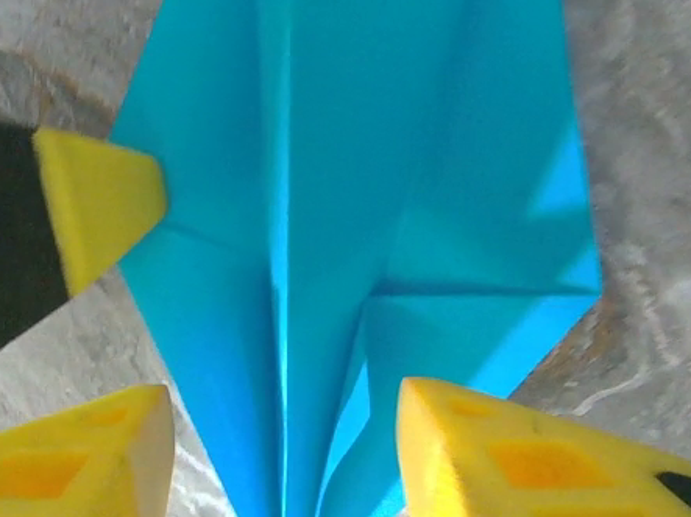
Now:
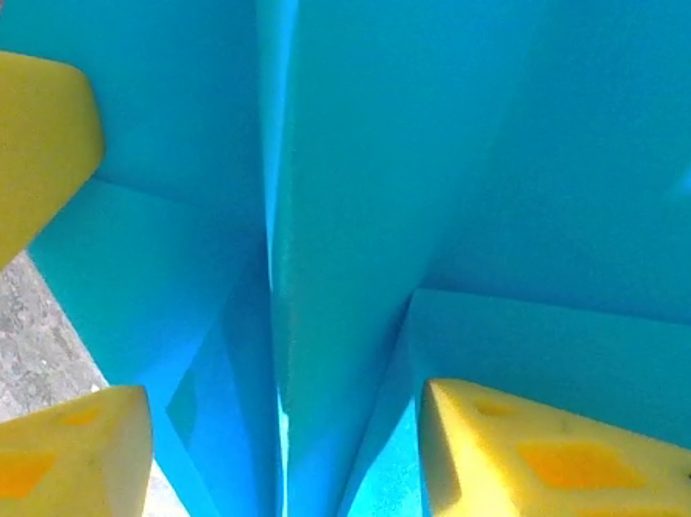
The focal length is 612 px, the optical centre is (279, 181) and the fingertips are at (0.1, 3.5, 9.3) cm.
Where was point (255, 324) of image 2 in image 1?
[263, 323]
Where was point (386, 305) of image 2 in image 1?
[351, 300]
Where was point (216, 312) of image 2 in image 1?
[235, 317]
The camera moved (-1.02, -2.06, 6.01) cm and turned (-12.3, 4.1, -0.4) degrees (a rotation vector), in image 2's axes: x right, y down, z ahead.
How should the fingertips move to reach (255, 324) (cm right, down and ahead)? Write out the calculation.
Match in image 1: (263, 323)
Lens distortion: small
With the camera's turn undone = (263, 323) rotated by (12.3, -4.1, 0.4) degrees = (219, 189)
Shift in y = 189 - 324 = -135 px
Pixels from centre = 189 - 181 = 8 px
Depth = (focal length * move down - pixels from centre * move ahead) / shift = (612 * (-2.06) - 8 * 6.01) / (-135) = (-1260.72 - 48.08) / (-135) = -1308.8 / (-135) = 9.7 cm
Right of the camera = (x - centre x) * depth / focal length = (255 - 279) * 9.7 / 612 = -0.4 cm
Down from the camera = (y - centre y) * depth / focal length = (324 - 181) * 9.7 / 612 = 2.3 cm
From the fingertips = (right, down, depth) - fingertips = (-0.4, 2.3, 9.7) - (0.1, 3.5, 9.3) = (-0.5, -1.2, 0.4) cm
Between the fingers? maybe
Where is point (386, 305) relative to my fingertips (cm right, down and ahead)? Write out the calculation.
Match in image 1: (351, 300)
Lens distortion: small
With the camera's turn undone = (351, 300) rotated by (12.3, -4.1, 0.4) degrees = (305, 167)
Shift in y = 167 - 305 = -138 px
Pixels from centre = 167 - 181 = -14 px
Depth = (focal length * move down - pixels from centre * move ahead) / shift = (612 * (-2.06) - (-14) * 6.01) / (-138) = (-1260.72 - (-84.14)) / (-138) = -1176.58 / (-138) = 8.5 cm
Right of the camera = (x - centre x) * depth / focal length = (386 - 279) * 8.5 / 612 = 1.5 cm
Down from the camera = (y - centre y) * depth / focal length = (305 - 181) * 8.5 / 612 = 1.7 cm
From the fingertips = (right, down, depth) - fingertips = (1.5, 1.7, 8.5) - (0.1, 3.5, 9.3) = (1.4, -1.8, -0.8) cm
Between the fingers? no
